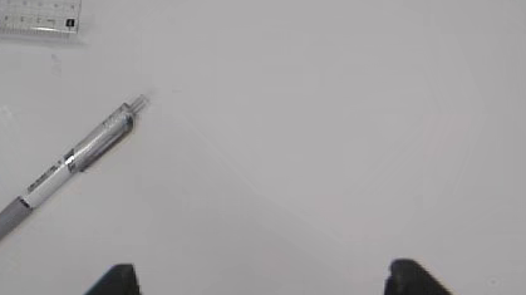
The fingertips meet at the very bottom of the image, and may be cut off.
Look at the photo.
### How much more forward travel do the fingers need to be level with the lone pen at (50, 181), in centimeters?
Still 23.5cm.

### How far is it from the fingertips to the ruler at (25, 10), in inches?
Distance is 13.0in.

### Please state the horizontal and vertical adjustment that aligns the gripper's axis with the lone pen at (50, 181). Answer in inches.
Move the gripper 4.8in left and 3.9in down.

